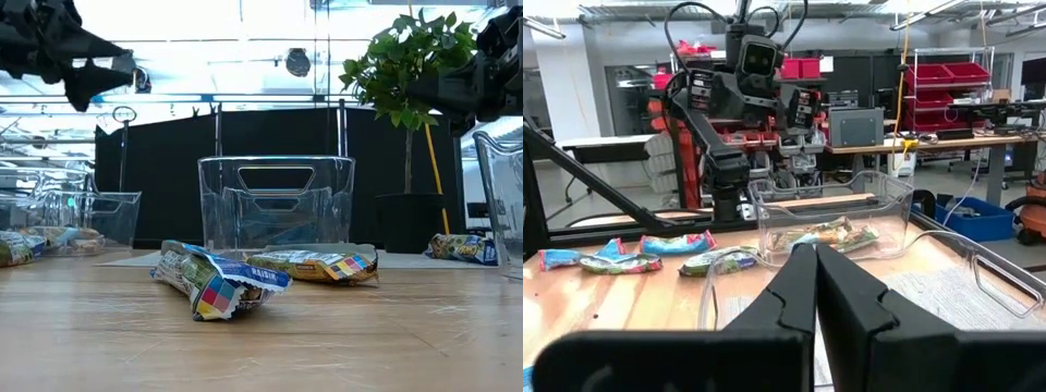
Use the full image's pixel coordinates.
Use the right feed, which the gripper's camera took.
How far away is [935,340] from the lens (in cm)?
4.0

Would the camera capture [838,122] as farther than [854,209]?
Yes

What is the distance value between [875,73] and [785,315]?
12.837 ft

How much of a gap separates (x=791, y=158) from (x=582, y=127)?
143.34 inches

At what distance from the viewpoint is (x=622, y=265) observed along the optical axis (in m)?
0.537

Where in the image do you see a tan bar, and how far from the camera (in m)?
(828, 236), 0.573 m

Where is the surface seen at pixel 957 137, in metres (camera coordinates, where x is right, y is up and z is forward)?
(1.260, 0.426, 2.572)

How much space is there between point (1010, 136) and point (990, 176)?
0.423 metres

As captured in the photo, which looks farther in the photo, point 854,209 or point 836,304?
point 854,209

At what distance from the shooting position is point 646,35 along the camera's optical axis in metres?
4.549

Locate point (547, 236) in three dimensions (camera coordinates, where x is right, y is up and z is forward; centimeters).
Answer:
(-43.8, -7.4, 64.1)

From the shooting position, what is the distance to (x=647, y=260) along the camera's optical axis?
0.548 meters

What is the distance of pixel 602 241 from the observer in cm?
64.9

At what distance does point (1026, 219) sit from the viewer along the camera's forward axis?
8.115 feet

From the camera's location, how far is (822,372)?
12.88 inches

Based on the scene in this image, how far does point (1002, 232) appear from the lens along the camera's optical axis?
2.532 metres

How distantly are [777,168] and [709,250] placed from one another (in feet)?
5.838
